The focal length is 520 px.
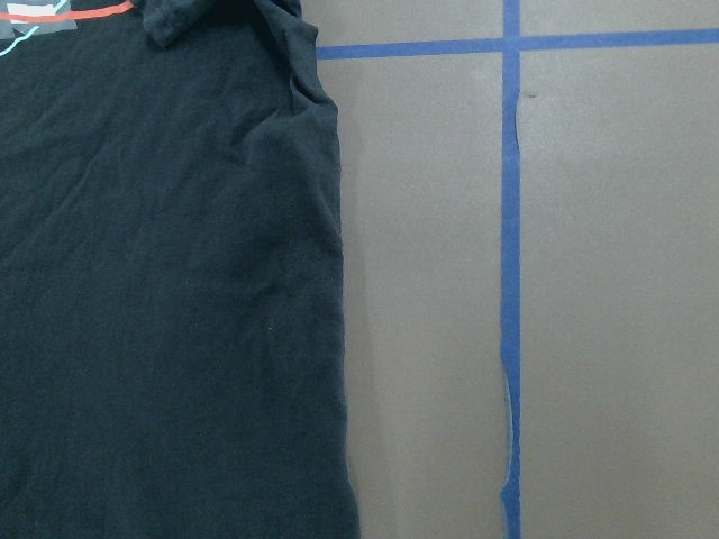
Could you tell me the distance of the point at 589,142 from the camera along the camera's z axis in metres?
0.291

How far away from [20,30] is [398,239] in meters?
0.327

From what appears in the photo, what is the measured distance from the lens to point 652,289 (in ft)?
0.857

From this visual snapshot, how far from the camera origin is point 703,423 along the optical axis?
0.785 feet

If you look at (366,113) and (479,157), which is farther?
(366,113)

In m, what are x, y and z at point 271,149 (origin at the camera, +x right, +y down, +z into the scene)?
(-0.053, -0.070, 0.309)

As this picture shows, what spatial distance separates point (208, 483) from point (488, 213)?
20.4cm

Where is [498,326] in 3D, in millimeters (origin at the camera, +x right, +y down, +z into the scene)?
(71, 30, 267)

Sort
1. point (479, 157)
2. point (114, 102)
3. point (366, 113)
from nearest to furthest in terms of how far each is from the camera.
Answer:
point (479, 157)
point (366, 113)
point (114, 102)

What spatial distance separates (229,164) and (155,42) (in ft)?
0.388

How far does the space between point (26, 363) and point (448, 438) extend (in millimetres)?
241

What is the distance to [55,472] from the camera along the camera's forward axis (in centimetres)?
27.6

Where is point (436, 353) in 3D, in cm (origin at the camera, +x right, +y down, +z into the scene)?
(3.9, 4.4, 26.8)

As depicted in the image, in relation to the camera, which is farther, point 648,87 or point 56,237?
point 56,237

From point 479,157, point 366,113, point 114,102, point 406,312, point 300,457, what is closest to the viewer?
point 300,457

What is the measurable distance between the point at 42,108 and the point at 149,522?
0.277 metres

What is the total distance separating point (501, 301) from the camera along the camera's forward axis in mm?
271

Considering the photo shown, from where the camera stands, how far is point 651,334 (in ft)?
0.836

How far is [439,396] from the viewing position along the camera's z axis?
0.856 feet

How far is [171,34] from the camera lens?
35.4 centimetres

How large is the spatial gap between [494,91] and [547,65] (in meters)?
0.035

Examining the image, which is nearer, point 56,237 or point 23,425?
point 23,425

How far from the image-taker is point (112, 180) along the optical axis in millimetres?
330
